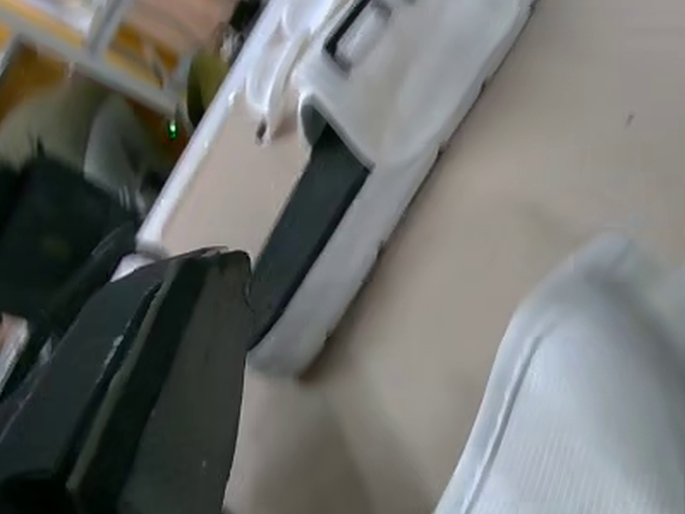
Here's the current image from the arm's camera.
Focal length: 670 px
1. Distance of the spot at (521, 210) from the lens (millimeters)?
216 mm
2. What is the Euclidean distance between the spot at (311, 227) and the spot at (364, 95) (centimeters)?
6 cm
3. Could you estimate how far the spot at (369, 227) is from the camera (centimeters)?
28 cm
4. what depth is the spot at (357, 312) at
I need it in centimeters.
28 cm
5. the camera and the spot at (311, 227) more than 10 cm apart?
yep
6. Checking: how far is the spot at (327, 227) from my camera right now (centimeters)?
28 cm
